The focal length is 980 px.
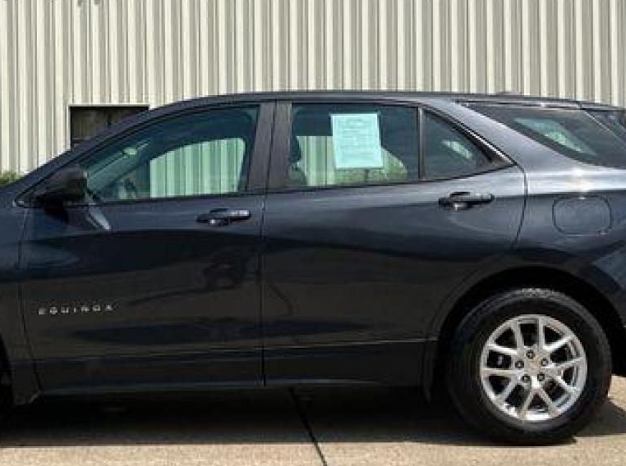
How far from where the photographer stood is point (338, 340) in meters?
4.68

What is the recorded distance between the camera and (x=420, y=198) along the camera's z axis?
15.5ft

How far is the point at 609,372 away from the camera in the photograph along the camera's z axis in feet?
15.6

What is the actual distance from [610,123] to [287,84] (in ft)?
31.4

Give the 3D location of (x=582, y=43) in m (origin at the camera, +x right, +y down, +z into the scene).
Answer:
(3.99, -2.83, 14.92)

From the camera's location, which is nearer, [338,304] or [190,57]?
[338,304]

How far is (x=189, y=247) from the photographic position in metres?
4.58

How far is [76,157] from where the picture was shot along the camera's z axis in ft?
15.4

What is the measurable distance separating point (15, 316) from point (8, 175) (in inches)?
382

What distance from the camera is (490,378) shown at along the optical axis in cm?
475

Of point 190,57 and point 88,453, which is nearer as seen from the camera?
point 88,453

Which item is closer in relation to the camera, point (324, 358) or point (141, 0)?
point (324, 358)

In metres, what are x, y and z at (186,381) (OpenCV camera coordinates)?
(-0.60, 0.70, 4.61)

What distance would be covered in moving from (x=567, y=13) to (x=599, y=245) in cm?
1094

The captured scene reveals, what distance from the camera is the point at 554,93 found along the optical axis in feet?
49.2

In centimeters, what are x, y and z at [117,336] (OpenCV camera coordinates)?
(-91, 49, 454)

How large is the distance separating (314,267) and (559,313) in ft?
3.83

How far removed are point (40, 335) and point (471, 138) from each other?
2296 millimetres

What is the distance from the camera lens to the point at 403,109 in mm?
4972

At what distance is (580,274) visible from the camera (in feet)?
15.6

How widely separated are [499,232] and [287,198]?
1.01 m
